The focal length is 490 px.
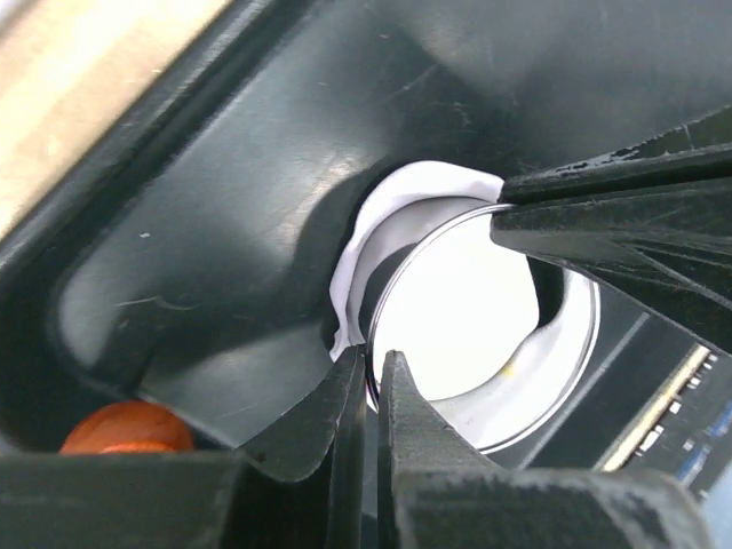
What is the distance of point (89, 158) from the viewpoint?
121mm

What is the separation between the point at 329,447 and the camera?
7.6 centimetres

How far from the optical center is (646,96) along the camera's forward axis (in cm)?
19.2

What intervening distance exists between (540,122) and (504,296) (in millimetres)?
66

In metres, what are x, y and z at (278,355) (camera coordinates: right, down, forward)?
(-0.028, 0.026, 0.162)

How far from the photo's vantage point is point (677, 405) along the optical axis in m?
0.289

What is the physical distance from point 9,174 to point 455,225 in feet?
0.361

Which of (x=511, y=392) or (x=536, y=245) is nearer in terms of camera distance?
(x=536, y=245)

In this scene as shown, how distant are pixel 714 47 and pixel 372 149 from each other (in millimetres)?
166

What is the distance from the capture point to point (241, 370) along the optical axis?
158mm

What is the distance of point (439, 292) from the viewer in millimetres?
151

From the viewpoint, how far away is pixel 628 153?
110 mm

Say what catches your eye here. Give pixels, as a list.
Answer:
- ring (478, 332)

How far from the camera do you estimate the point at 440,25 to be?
145 millimetres

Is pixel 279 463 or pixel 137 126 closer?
pixel 279 463

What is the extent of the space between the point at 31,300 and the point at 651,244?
0.150 meters

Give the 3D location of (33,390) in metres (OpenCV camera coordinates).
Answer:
(-0.083, 0.029, 0.128)

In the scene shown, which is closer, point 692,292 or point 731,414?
point 692,292
